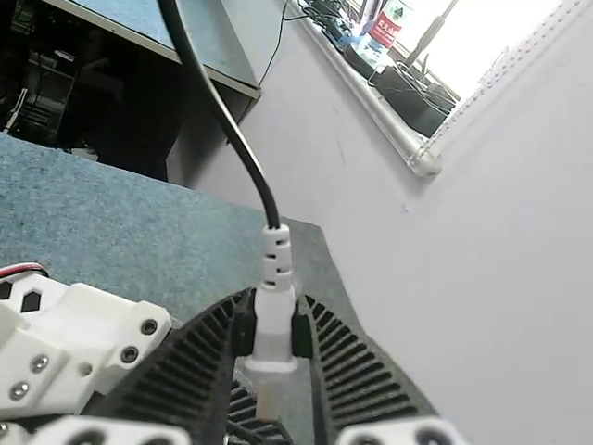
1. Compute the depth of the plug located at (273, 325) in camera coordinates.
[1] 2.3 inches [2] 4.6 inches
[2] 4.6 inches
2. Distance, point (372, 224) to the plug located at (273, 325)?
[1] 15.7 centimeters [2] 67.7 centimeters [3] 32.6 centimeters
[2] 67.7 centimeters
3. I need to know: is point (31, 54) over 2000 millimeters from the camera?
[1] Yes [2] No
[2] No
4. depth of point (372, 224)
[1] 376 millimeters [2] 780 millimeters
[2] 780 millimeters
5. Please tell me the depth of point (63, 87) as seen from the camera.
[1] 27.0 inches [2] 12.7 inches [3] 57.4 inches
[3] 57.4 inches
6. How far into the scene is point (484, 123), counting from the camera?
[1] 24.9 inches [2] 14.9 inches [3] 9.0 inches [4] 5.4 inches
[1] 24.9 inches
